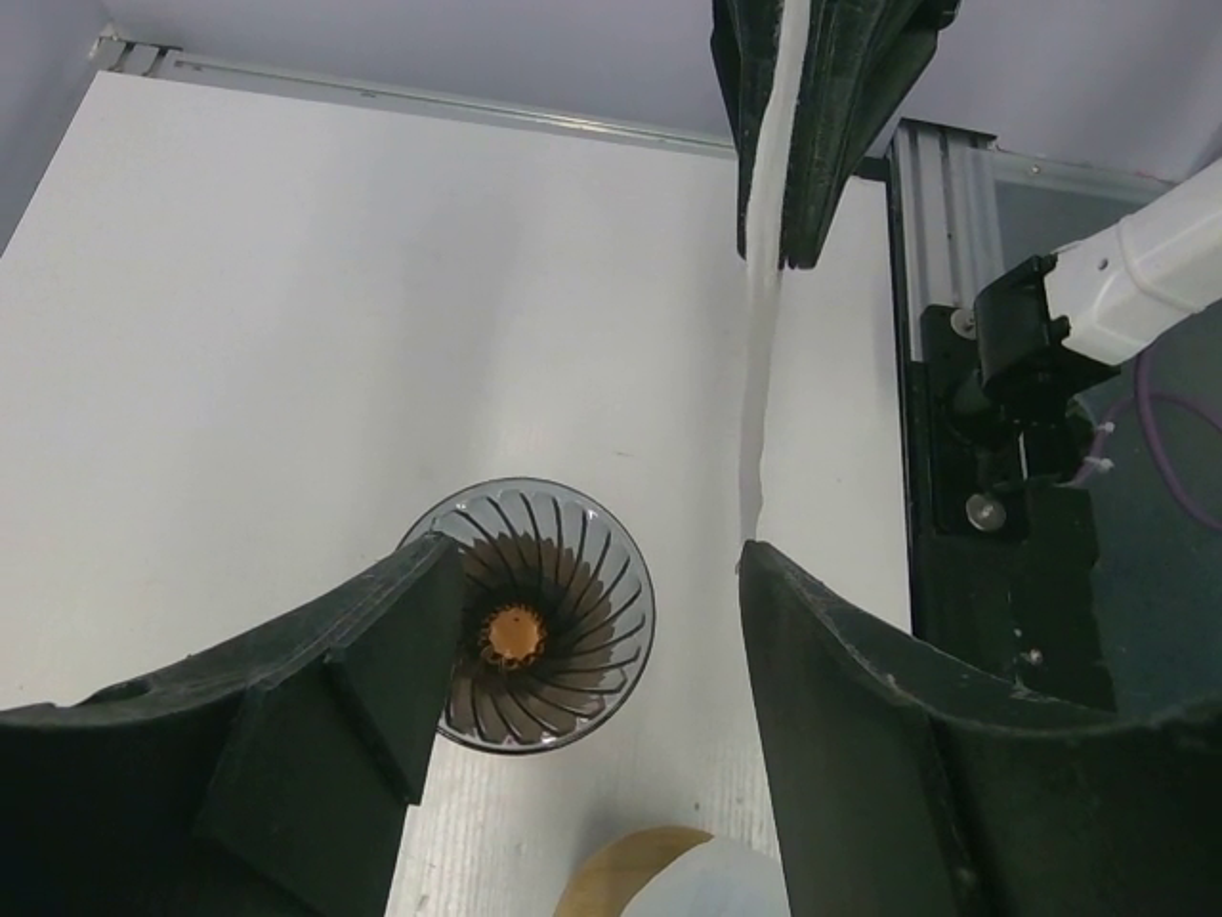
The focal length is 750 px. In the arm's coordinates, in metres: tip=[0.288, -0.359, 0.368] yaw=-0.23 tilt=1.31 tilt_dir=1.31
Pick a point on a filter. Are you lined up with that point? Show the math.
Filter: pixel (558, 602)
Where the gripper would land if it went straight down: (572, 679)
Error right in the image ≈ -0.007 m
Error up in the image ≈ 0.038 m
Image right, in the arm's axes = (cos(yaw), sin(yaw)) = (cos(-0.23), sin(-0.23)) = (0.974, -0.228)
Image up, in the arm's axes = (-sin(yaw), cos(yaw)) = (0.228, 0.974)
Move = error right * image right + error up * image up = -0.007 * (0.974, -0.228) + 0.038 * (0.228, 0.974) = (0.002, 0.039) m
Goal = tip + move = (0.288, -0.359) + (0.002, 0.039) = (0.290, -0.320) m
Length of the move = sqrt(0.002^2 + 0.039^2) = 0.039 m
Lined up (within 0.02 m)? 0.039 >= 0.02, so no
